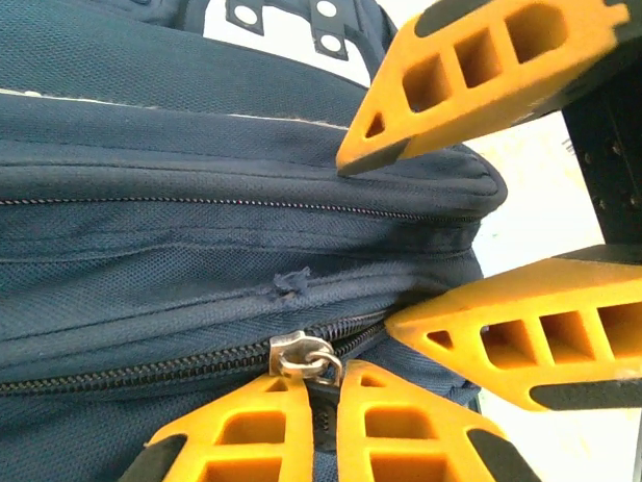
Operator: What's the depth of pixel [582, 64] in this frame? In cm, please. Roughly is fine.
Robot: approx. 8 cm
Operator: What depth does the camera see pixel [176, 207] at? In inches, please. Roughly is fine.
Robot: approx. 4 in
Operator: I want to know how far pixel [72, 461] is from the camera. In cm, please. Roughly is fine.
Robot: approx. 8 cm
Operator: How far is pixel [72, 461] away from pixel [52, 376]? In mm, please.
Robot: approx. 17 mm
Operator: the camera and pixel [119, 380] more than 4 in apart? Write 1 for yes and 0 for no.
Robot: 0
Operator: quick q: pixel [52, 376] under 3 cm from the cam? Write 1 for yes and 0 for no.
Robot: 0
